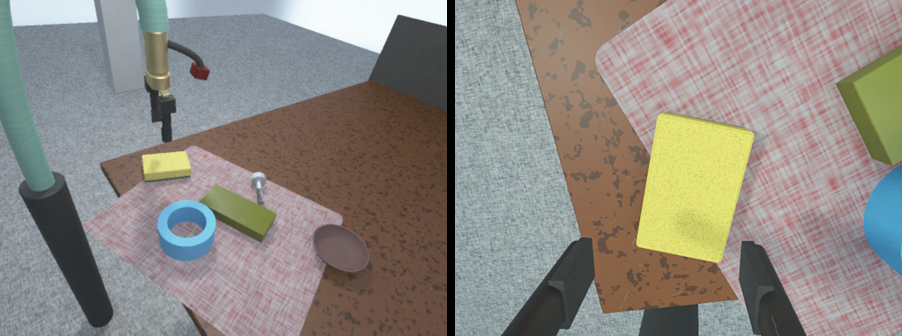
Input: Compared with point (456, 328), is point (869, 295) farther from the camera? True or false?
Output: False.
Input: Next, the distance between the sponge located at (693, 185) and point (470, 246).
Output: 1.215 metres.
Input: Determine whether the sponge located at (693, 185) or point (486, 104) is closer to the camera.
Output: The sponge located at (693, 185).
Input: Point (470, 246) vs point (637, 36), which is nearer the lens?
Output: Point (637, 36).
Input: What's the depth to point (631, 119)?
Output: 0.241 metres.
